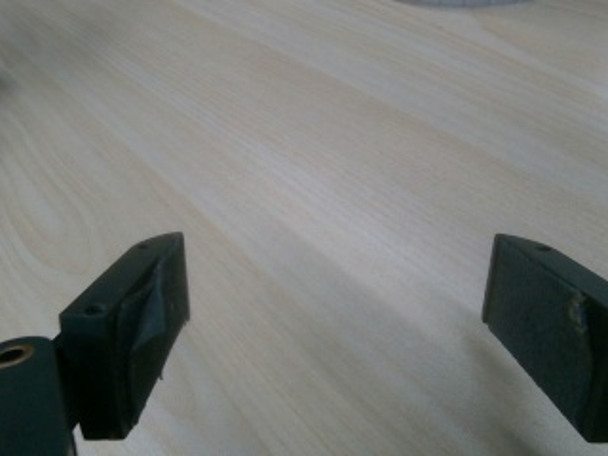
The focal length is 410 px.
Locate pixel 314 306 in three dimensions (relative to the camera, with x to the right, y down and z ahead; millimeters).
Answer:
(3, 26, 135)

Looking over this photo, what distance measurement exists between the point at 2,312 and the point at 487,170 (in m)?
0.195

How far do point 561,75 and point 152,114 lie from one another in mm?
173

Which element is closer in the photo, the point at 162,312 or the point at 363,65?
the point at 162,312

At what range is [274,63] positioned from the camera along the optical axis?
0.192 m

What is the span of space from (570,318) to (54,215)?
195 mm

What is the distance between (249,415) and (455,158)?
11.0 cm

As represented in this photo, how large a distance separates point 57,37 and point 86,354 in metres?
0.263

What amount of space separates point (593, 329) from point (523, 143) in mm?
93

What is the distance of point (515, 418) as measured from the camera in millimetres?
108

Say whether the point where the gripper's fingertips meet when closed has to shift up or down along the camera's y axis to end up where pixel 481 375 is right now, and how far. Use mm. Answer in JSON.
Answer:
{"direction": "down", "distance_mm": 34}

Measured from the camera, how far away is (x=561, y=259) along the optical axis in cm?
8.0

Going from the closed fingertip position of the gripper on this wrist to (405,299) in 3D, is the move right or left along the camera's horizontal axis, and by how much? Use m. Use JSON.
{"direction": "right", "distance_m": 0.025}

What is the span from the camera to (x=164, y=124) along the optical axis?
192mm

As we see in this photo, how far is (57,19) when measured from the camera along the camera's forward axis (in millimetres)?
263

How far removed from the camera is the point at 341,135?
6.45 inches

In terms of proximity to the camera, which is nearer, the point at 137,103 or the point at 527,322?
the point at 527,322

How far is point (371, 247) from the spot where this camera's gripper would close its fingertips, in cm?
3.1

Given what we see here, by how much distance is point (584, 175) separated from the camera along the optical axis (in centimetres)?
13.3

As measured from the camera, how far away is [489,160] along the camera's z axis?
0.144m

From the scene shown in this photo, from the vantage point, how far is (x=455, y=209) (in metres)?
0.139

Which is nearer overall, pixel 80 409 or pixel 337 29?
pixel 80 409

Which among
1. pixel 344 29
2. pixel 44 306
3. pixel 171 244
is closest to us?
pixel 171 244

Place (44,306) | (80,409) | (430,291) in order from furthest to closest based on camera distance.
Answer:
1. (44,306)
2. (430,291)
3. (80,409)

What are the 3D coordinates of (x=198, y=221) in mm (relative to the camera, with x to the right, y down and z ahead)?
(-41, -3, 162)

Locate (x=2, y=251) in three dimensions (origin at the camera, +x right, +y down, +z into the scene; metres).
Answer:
(-0.134, 0.011, 0.181)

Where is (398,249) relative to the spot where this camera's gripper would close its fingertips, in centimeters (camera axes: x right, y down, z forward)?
(2.4, 0.1, 2.5)
